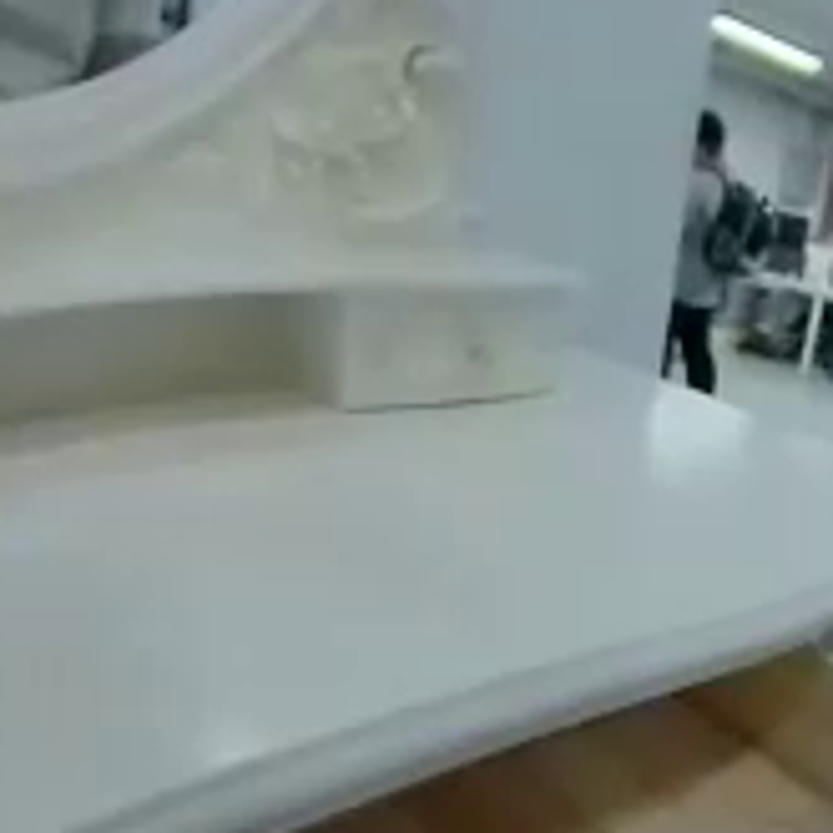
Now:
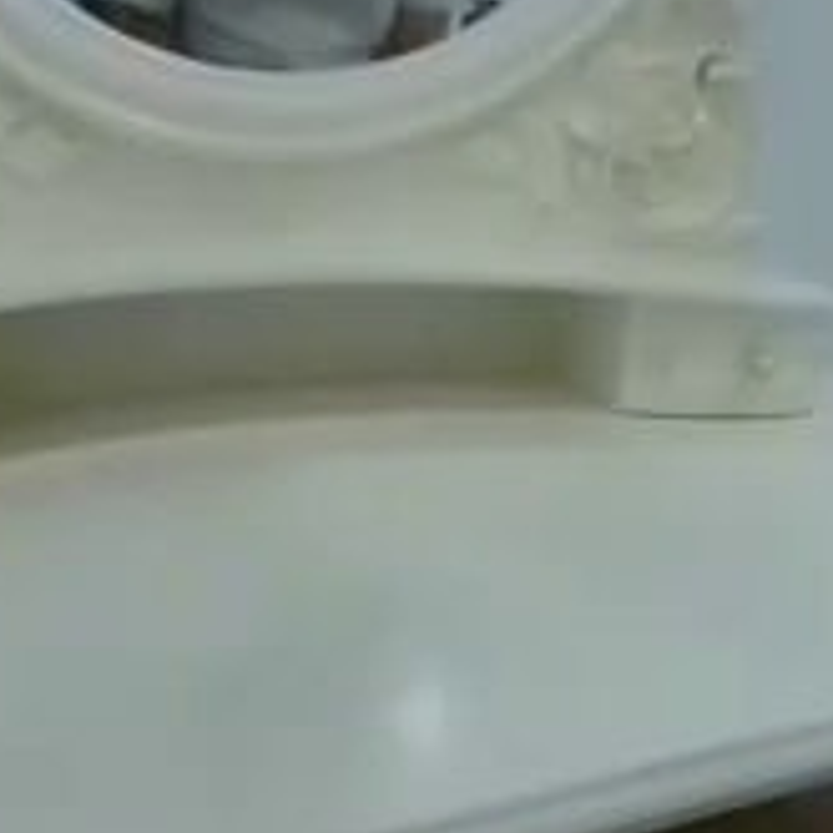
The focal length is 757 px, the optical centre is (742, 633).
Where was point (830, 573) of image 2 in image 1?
[537, 538]
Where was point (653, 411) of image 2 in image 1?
[379, 405]
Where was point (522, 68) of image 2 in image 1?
[226, 77]
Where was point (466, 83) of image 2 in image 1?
[171, 97]
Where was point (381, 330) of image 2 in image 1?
[99, 354]
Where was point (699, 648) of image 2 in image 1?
[392, 623]
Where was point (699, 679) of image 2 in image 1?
[388, 650]
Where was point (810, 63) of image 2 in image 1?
[524, 47]
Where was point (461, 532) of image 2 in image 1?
[169, 543]
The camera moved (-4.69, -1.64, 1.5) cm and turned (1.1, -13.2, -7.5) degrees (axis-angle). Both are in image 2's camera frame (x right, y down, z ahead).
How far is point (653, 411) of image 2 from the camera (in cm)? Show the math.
In image 1: (379, 405)
Lens distortion: too large to triangulate
Estimated depth ≈ 48.1 cm
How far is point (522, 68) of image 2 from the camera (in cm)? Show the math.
In image 1: (226, 77)
Lens distortion: too large to triangulate
Estimated depth ≈ 40.6 cm
